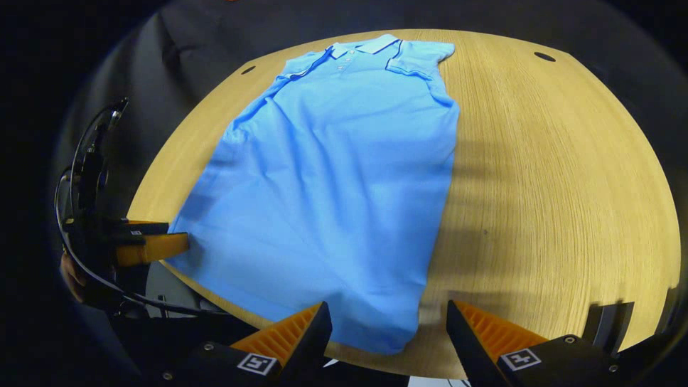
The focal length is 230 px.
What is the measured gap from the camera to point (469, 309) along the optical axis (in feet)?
0.343

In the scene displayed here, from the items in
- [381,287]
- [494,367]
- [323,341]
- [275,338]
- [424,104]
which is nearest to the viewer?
[494,367]

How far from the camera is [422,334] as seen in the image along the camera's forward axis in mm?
119

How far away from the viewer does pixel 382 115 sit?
9.30 inches

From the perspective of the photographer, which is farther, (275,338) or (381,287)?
(381,287)

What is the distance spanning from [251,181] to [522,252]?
266 mm

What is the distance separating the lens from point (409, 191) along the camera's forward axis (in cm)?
17.6

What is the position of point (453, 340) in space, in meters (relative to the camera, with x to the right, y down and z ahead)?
(0.064, 0.104, 0.101)

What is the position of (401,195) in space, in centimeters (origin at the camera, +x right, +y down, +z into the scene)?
(4.5, 0.1, 17.5)

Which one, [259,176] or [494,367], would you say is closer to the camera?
[494,367]

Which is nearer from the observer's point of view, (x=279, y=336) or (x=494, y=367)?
(x=494, y=367)

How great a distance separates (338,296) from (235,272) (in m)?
0.107

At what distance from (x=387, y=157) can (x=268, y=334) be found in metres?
0.179

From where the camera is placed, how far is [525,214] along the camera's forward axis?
13.6cm

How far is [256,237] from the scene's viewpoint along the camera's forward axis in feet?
0.649

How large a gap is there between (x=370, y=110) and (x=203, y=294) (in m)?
0.300

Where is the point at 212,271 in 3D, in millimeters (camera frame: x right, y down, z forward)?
(-141, 86, 197)

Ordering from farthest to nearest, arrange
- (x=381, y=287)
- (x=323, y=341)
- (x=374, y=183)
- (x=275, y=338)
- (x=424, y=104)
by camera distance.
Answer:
(x=424, y=104) → (x=374, y=183) → (x=381, y=287) → (x=323, y=341) → (x=275, y=338)

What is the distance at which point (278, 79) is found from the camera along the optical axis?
0.358 meters

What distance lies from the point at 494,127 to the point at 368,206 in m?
0.162

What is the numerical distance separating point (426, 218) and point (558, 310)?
137 millimetres

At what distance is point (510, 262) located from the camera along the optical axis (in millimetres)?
122

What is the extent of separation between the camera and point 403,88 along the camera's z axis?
0.854 ft
